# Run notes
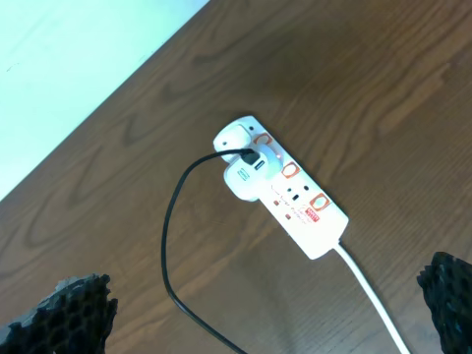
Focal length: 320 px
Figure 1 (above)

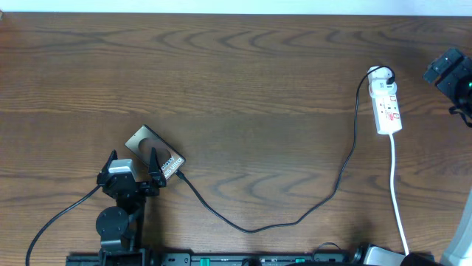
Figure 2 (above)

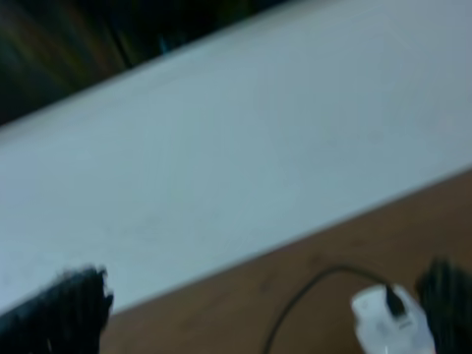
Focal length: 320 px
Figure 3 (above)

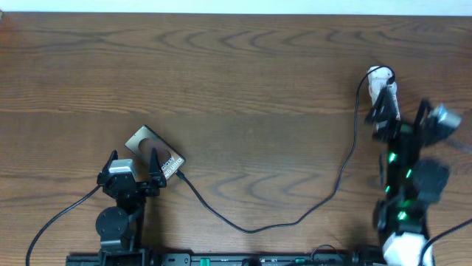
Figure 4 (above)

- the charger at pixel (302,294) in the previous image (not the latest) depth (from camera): 471 mm.
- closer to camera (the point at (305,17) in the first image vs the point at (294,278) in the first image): The point at (294,278) in the first image.
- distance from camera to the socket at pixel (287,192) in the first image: 392 mm.
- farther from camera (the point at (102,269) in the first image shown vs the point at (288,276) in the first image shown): The point at (102,269) in the first image shown.
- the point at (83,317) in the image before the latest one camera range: 85 mm.
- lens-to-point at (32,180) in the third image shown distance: 532 mm.
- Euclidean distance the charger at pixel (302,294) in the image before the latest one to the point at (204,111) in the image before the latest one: 322 mm.
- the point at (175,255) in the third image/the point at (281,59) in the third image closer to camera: The point at (281,59) in the third image.
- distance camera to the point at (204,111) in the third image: 517 mm.
